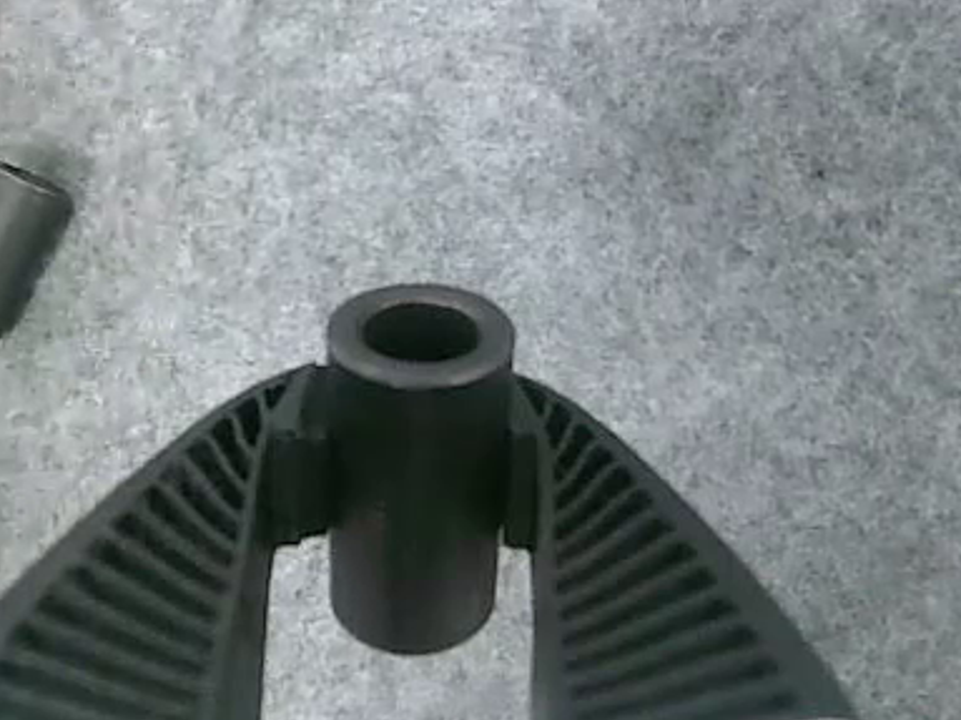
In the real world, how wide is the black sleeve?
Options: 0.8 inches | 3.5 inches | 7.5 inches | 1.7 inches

0.8 inches

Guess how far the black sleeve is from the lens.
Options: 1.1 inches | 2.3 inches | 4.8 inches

4.8 inches

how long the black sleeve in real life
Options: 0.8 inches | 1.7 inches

1.7 inches

